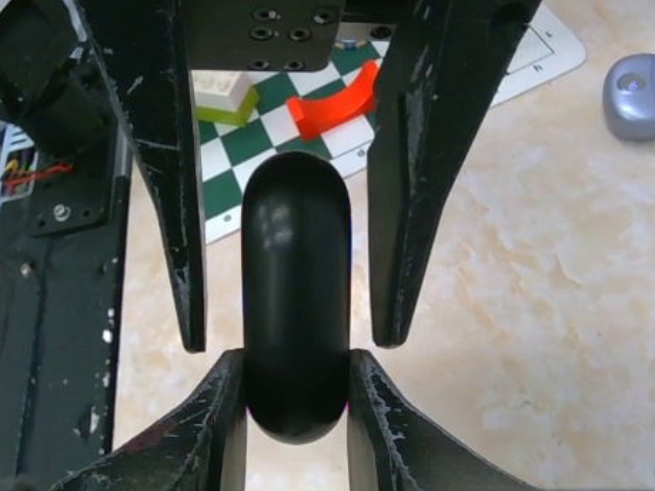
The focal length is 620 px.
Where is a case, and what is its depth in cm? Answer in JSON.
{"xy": [642, 94], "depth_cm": 40.0}
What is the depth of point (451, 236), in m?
0.418
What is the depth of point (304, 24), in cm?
15.0
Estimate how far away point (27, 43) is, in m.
0.426
